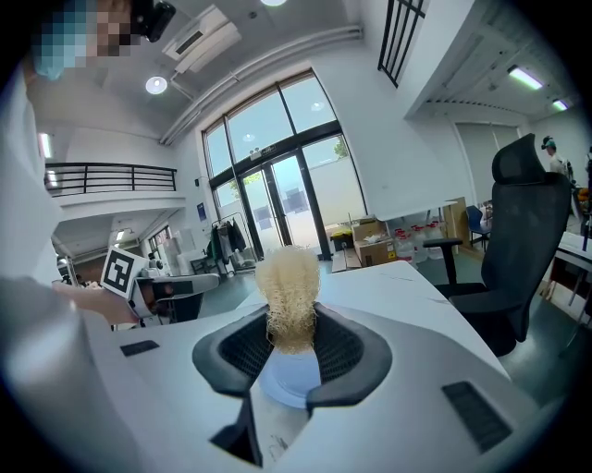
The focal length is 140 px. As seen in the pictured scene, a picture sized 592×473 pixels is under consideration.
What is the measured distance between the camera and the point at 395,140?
182.9 centimetres

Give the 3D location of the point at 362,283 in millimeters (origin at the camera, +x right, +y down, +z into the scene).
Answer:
(254, 184, 471)

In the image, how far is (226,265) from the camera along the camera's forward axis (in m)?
3.45

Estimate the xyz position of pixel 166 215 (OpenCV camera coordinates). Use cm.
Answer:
(-437.1, -61.4, 379.3)

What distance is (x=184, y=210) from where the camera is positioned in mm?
3565

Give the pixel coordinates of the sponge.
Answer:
[289, 286]

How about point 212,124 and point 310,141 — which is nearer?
point 310,141

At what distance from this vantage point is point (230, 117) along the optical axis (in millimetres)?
2997

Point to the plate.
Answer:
(287,381)

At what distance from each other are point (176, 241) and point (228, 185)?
2420 millimetres

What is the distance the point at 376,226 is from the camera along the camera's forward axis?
192.4 cm

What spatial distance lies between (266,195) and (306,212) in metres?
0.99

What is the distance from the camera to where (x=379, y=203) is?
213.3 centimetres

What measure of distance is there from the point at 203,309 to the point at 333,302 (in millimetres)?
2607

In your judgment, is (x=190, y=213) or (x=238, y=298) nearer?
(x=238, y=298)

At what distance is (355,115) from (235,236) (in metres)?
3.46

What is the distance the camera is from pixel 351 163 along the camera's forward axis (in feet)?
7.95

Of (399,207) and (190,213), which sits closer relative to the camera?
(399,207)

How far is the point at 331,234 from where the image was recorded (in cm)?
273.5
